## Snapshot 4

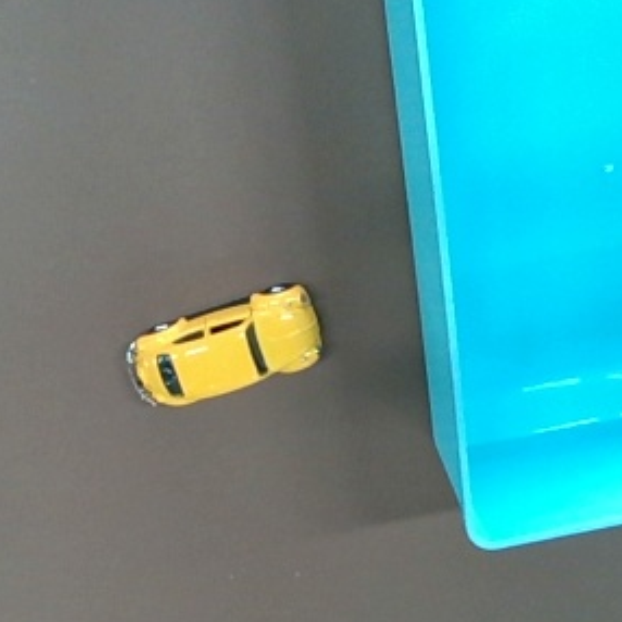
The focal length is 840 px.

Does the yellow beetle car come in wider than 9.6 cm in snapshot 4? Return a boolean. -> False
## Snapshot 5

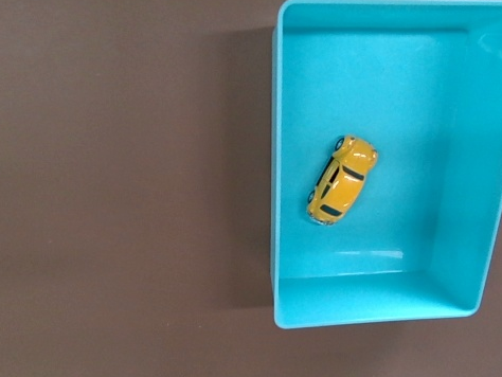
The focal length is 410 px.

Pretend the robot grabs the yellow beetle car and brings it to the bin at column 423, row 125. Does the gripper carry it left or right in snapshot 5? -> Right.
